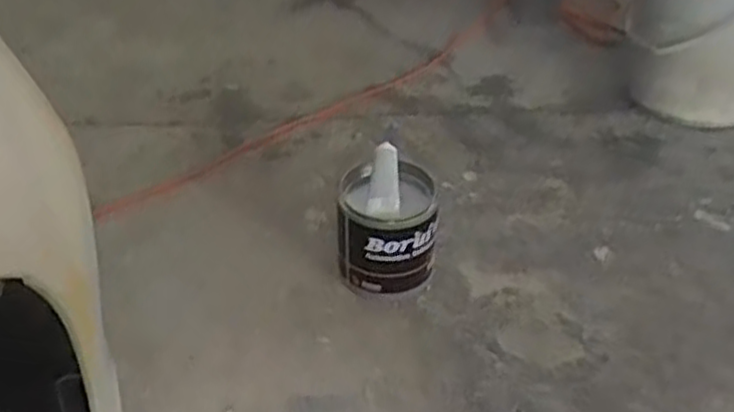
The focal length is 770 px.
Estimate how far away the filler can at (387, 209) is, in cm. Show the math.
Edge pixels: (387, 142), (387, 294)
Physical size ≈ 23.0 cm
Apparent size = 294 - 142 = 152 px
Depth = focal length · physical size / apparent size = 770 · 23.0 / 152 = 116.5 cm
